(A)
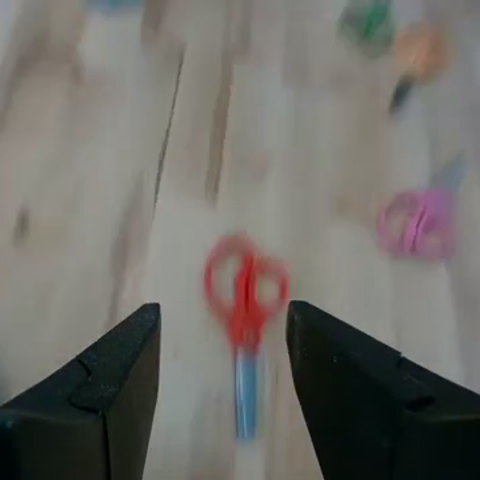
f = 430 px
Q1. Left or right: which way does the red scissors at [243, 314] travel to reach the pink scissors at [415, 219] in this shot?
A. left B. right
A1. B

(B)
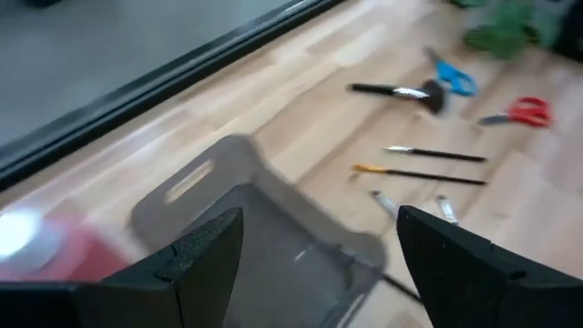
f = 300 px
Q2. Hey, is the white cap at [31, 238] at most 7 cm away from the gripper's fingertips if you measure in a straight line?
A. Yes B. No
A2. B

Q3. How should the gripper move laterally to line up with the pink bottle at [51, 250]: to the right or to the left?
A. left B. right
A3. A

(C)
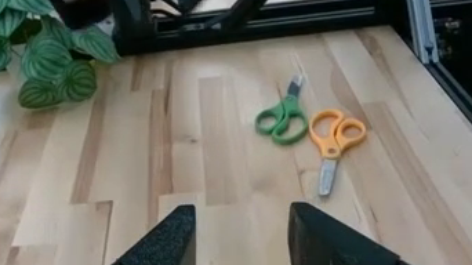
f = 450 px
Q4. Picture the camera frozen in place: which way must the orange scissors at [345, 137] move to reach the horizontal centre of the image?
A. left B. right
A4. A

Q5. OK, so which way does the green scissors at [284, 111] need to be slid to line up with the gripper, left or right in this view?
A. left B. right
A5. A

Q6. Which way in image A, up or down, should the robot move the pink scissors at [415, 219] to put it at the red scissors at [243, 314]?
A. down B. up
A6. A

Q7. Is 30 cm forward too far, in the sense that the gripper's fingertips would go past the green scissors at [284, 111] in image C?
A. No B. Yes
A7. A

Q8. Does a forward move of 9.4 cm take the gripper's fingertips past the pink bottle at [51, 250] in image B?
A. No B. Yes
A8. B

